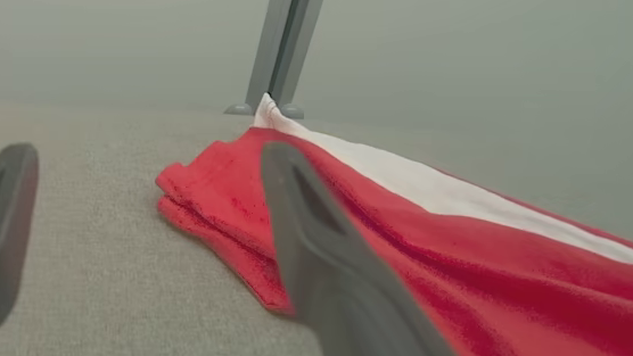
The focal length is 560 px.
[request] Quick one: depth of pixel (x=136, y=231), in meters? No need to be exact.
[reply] 0.28 m.
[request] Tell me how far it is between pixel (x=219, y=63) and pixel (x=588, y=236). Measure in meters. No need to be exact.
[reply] 0.47 m.
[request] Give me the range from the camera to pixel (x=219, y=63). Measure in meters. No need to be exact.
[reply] 0.70 m.
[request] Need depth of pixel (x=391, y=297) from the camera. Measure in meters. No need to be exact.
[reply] 0.08 m.
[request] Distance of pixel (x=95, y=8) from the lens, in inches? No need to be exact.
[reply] 23 in.
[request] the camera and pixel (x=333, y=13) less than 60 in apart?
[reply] Yes.
